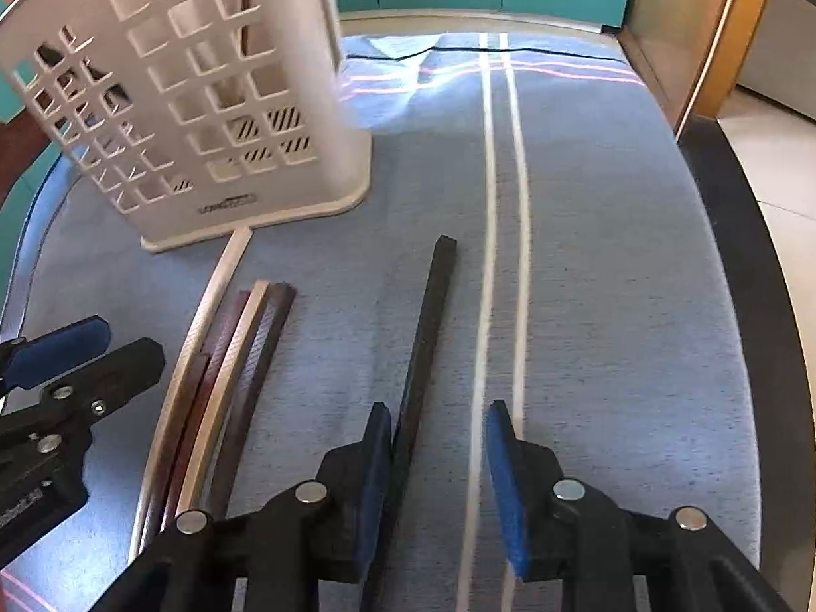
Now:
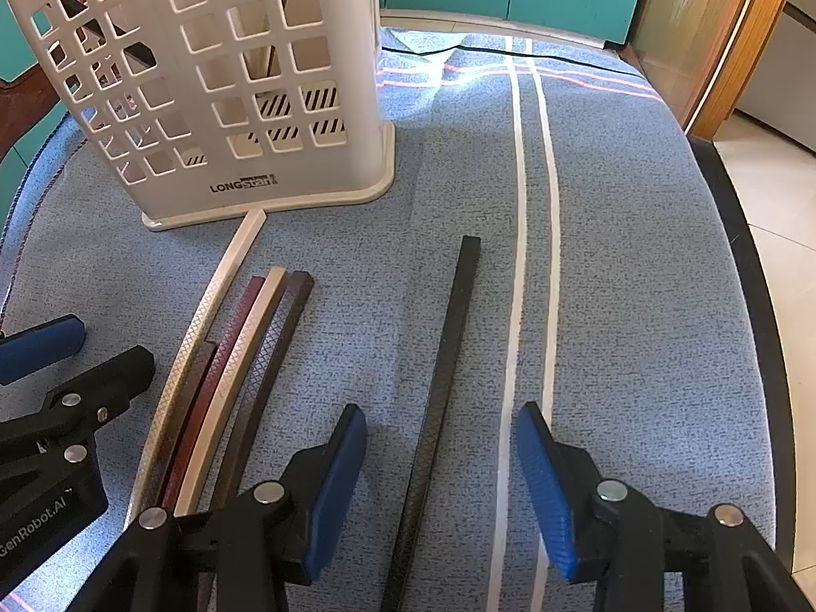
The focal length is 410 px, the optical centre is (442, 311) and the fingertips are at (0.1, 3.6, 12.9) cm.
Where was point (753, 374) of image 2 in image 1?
[735, 360]
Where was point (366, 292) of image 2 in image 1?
[343, 299]
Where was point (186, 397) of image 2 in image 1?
[185, 406]
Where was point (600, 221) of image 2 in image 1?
[572, 213]
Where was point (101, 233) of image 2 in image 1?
[103, 258]
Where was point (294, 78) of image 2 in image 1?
[257, 104]
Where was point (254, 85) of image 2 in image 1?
[223, 114]
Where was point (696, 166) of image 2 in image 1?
[678, 150]
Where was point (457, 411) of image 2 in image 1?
[431, 409]
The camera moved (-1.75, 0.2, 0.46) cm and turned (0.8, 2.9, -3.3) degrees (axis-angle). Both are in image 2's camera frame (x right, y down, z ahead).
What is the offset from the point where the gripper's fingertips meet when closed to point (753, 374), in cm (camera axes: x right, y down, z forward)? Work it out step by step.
Same point in image 1: (735, 360)
Lens distortion: too large to triangulate
Estimated depth ≈ 11.7 cm
Right of the camera ≈ 11.4 cm
Down from the camera ≈ 2.3 cm
From the fingertips = (right, down, depth) − fingertips = (11.4, 2.3, 11.7) − (0.1, 3.6, 12.9) = (11.3, -1.3, -1.2) cm
Is that point where the fingertips would close? no
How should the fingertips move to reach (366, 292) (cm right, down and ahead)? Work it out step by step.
Same point in image 1: (343, 299)
Lens distortion: small
Without the rotation = (343, 299) rotated by (-0.8, -2.9, 3.3) degrees = (322, 298)
Shift in x = 322 − 366 = -44 px
Pixels from centre = 322 − 442 = -120 px
Depth = (focal length × move right − pixels from centre × move ahead) ÷ shift = (410 × (-1.75) − (-120) × 0.46) ÷ (-44) = (-717.5 − (-55.2)) ÷ (-44) = -662.3 ÷ (-44) = 15.1 cm
Right of the camera = (x − centre x) × depth ÷ focal length = (366 − 442) × 15.1 ÷ 410 = -2.8 cm
Down from the camera = (y − centre y) × depth ÷ focal length = (292 − 311) × 15.1 ÷ 410 = -0.7 cm
From the fingertips = (right, down, depth) − fingertips = (-2.8, -0.7, 15.1) − (0.1, 3.6, 12.9) = (-2.9, -4.3, 2.2) cm
Is that point where the fingertips would close? no
